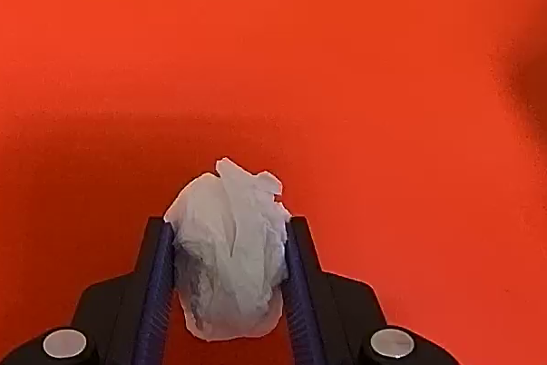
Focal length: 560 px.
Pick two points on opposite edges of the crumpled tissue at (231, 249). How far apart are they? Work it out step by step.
Physical size ≈ 4.0 cm
Edge pixels: (217, 162), (246, 338)
Size in pixels = √((246 − 217)² + (338 − 162)²) = 178 px
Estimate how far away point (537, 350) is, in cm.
13.8
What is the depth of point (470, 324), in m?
0.142
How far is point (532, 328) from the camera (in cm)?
14.2
